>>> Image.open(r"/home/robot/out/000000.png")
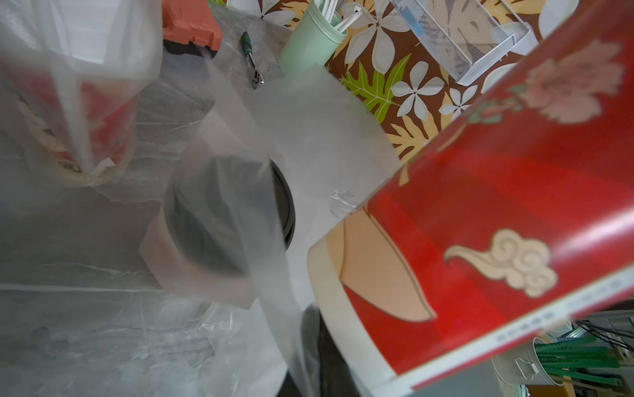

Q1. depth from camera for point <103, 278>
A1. About 8.6 in.

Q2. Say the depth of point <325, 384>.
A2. About 2.4 in.

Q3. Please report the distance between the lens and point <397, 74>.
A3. About 26.9 in.

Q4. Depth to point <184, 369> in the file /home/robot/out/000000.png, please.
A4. About 9.0 in.

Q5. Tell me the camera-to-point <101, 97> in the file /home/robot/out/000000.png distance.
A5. About 5.8 in.

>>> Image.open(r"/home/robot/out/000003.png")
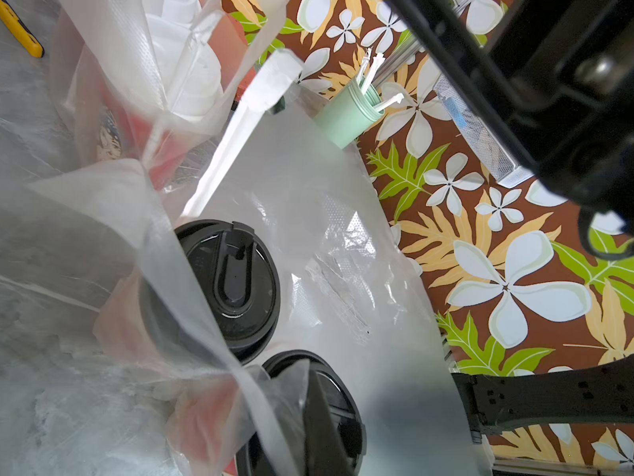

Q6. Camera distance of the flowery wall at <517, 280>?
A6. About 25.9 in.

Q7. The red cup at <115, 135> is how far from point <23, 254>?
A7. About 5.4 in.

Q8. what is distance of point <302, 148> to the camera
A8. About 24.2 in.

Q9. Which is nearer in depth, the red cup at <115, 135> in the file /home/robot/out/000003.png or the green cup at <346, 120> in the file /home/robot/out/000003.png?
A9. The red cup.

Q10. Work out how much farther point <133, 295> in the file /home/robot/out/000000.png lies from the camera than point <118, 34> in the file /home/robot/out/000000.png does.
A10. About 3.6 in.

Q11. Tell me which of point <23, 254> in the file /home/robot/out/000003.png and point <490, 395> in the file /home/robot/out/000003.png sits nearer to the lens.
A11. Point <23, 254> in the file /home/robot/out/000003.png.

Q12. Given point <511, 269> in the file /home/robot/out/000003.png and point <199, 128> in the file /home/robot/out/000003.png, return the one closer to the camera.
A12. Point <199, 128> in the file /home/robot/out/000003.png.

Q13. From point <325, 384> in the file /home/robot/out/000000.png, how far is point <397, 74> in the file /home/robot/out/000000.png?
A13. About 30.8 in.

